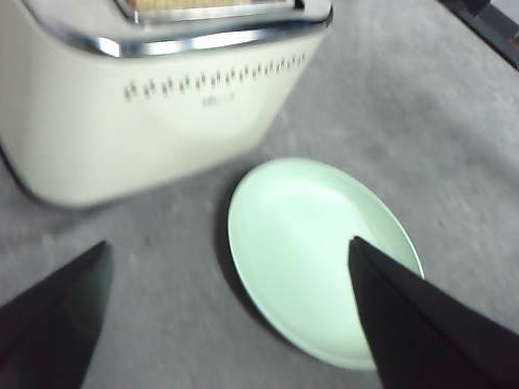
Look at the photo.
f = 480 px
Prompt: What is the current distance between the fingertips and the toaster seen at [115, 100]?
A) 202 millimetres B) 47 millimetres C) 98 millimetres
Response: A

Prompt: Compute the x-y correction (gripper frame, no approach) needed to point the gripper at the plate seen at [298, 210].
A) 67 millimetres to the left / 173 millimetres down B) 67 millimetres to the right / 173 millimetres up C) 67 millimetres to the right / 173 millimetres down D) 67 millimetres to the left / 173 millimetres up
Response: C

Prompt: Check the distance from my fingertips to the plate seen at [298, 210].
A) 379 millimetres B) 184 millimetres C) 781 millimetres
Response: A

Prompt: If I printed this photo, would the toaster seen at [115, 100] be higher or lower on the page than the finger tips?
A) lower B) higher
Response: B

